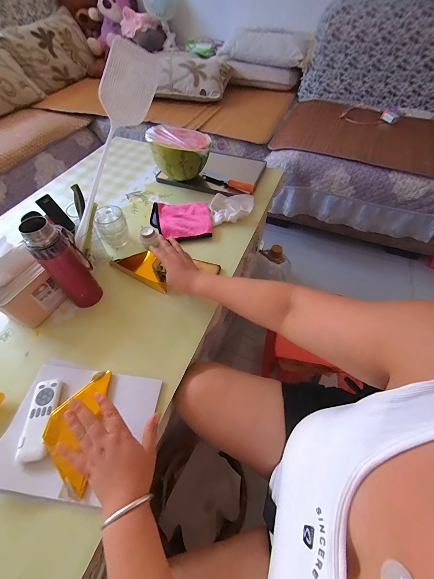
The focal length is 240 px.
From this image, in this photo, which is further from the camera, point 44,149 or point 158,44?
point 158,44

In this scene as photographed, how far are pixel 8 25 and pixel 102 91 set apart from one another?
1.821 m

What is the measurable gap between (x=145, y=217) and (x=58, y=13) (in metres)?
2.094

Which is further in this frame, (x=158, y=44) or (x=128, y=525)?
(x=158, y=44)

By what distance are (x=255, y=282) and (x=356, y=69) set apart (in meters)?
1.588

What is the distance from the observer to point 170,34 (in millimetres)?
1583

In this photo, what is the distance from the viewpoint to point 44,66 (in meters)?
1.519

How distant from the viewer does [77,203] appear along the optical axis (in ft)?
1.879

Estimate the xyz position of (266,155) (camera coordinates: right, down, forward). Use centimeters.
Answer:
(23.4, -64.0, 115.5)

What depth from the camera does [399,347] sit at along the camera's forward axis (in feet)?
0.757

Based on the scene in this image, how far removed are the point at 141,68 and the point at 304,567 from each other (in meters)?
0.705

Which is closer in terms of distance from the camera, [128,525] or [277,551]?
[277,551]

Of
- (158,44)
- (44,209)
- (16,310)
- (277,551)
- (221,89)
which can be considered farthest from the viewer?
(158,44)

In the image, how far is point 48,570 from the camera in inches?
15.74

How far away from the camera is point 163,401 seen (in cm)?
44.3

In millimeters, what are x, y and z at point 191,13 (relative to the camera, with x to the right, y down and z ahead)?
(-156, -1662, 1457)

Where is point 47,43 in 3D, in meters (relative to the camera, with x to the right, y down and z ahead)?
(-1.073, -1.558, 1.533)

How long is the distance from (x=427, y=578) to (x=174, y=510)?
651 mm

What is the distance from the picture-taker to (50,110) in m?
1.425

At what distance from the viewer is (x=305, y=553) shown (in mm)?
234

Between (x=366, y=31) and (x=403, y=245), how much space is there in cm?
108.0

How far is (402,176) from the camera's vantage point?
983mm

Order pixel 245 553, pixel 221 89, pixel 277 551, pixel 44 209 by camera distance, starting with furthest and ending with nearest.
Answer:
pixel 221 89
pixel 44 209
pixel 245 553
pixel 277 551
